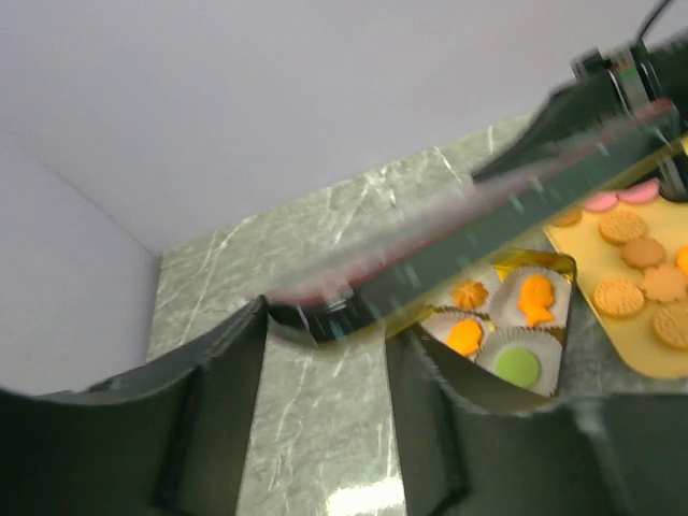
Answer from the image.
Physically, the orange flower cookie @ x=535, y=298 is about 5.9 centimeters in length.
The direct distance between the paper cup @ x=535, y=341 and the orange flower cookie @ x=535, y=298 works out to 4.9 centimeters.
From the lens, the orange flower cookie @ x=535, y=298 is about 47.6 centimeters away.
